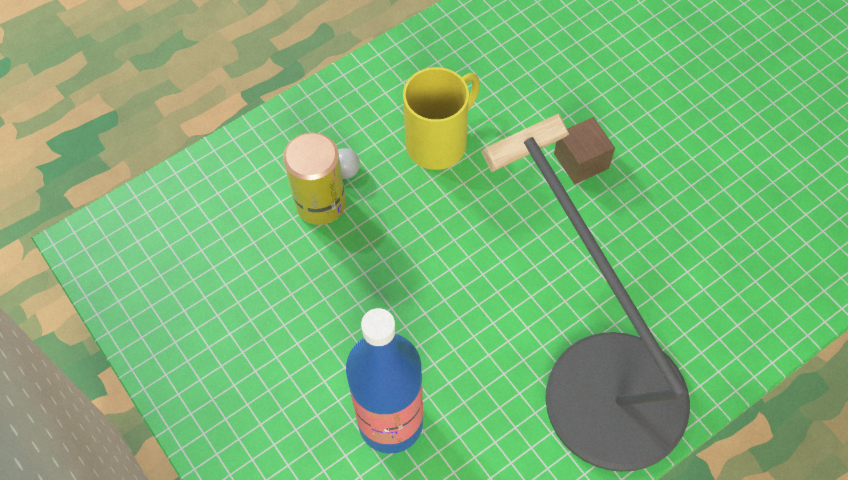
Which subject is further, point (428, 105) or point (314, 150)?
point (428, 105)

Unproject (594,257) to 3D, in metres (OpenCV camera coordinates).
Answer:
(0.173, 0.018, 1.034)

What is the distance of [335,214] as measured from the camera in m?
1.289

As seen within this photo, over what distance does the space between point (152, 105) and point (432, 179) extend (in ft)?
3.623

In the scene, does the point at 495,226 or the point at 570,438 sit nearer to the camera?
the point at 570,438

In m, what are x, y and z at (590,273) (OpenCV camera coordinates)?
(0.208, 0.042, 1.268)

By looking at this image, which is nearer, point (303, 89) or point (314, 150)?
point (314, 150)

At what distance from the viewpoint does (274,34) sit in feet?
7.591

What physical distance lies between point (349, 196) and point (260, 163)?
130mm

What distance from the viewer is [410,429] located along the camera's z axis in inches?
43.78

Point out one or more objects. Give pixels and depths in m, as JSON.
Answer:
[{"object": "can", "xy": [315, 178], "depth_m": 1.196}, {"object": "ball", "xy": [348, 162], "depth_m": 1.301}]

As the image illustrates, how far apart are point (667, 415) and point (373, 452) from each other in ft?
1.116

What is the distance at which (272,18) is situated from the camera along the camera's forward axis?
7.659 ft

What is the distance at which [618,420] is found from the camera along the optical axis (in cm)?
116.4

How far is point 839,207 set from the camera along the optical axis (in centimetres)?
130.7

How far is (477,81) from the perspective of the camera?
1.306m

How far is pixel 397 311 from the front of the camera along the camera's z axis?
1247 millimetres

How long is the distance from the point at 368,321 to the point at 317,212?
376 millimetres
